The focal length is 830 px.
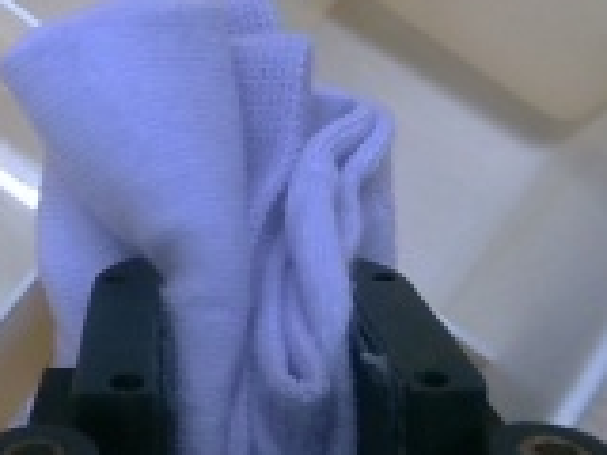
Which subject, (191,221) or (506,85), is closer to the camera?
(191,221)

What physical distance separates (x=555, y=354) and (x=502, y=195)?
8.7cm

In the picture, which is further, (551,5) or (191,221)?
(551,5)

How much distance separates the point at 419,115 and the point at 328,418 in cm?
10.1

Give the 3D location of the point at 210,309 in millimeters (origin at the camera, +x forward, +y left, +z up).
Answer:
(89, 10, -9)

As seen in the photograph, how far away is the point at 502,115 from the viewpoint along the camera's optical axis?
17.8 centimetres

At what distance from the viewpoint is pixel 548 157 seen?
0.176 m

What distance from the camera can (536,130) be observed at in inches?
7.00

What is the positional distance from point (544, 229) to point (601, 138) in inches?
0.83

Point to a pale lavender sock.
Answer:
(202, 180)

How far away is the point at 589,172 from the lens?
0.487 ft

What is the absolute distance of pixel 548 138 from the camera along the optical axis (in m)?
0.177

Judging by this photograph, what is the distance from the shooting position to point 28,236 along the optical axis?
158 mm

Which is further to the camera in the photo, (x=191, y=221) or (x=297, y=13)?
(x=297, y=13)

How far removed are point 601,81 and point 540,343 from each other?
0.080 metres

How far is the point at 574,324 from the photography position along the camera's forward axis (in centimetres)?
10.0

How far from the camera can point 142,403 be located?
0.071m

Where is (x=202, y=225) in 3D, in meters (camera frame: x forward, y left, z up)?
(0.090, 0.011, 0.000)
